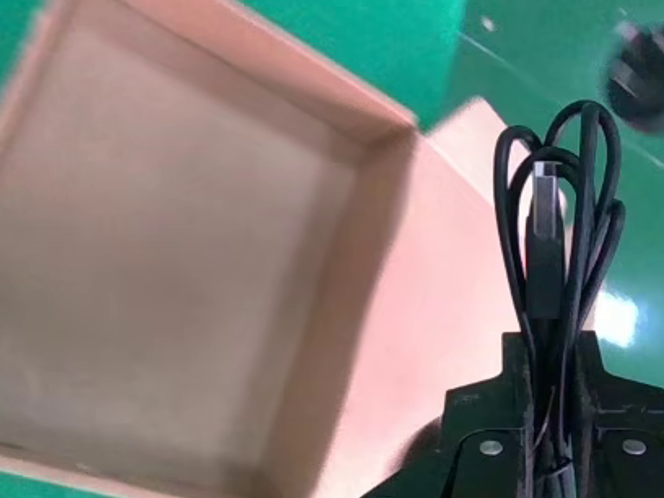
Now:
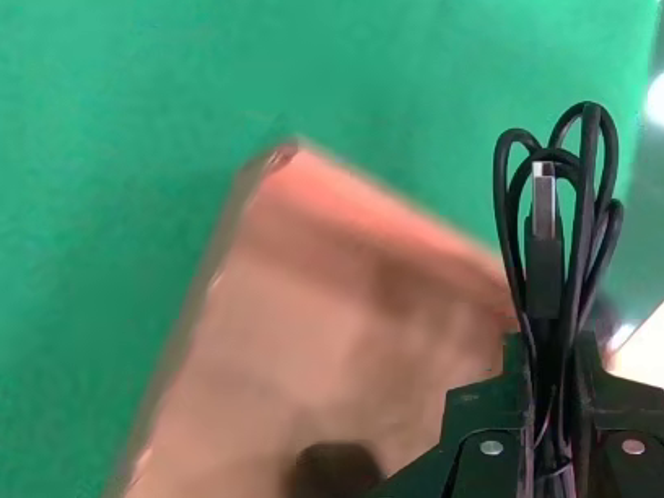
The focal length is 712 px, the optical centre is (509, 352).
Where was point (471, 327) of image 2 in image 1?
[331, 142]
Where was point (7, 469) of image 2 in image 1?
out of view
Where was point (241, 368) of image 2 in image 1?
[124, 146]
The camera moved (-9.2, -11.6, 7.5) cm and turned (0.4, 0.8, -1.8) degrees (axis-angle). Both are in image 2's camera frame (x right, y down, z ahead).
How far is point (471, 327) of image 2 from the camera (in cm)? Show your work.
Same point in image 1: (331, 142)
Lens distortion: small
Corrected for the turn = (331, 142) rotated by (-0.4, -0.8, 1.8) degrees = (327, 141)
Shift in y = 141 - 327 = -186 px
Pixels from centre = 141 - 352 = -211 px
Depth = (focal length × move down - pixels from centre × move ahead) / shift = (712 × (-11.6) - (-211) × 7.5) / (-186) = (-8259.2 - (-1582.5)) / (-186) = -6676.7 / (-186) = 35.9 cm
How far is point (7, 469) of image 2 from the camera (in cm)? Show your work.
Same point in image 1: out of view, so can't triangulate
Estimated depth ≈ 23.5 cm
